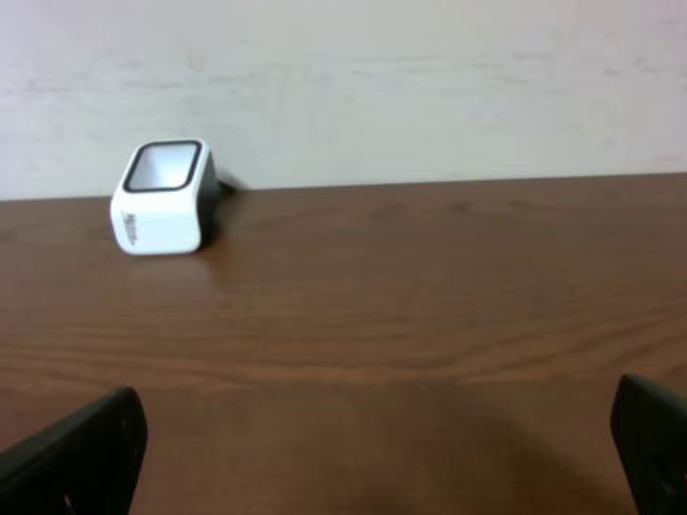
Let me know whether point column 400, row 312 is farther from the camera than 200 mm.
yes

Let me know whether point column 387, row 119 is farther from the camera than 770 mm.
no

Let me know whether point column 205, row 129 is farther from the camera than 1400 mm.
no

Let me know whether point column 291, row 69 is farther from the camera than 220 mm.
yes

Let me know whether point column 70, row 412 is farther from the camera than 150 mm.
yes

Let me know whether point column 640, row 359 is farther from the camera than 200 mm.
yes

